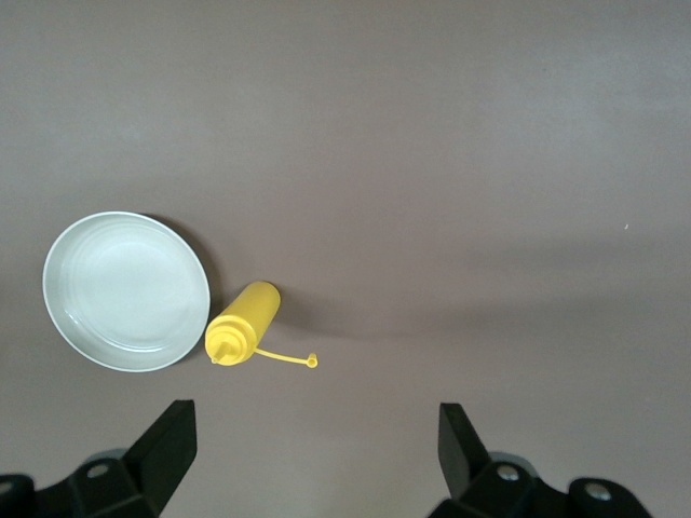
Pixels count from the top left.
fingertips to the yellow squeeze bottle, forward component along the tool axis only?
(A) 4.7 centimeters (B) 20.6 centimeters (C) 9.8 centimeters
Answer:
B
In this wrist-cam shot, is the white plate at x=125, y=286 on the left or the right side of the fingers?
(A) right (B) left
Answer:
B
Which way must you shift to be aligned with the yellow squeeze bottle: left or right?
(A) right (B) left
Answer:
B
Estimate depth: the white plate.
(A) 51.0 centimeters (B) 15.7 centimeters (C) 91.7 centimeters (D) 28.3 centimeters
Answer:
A
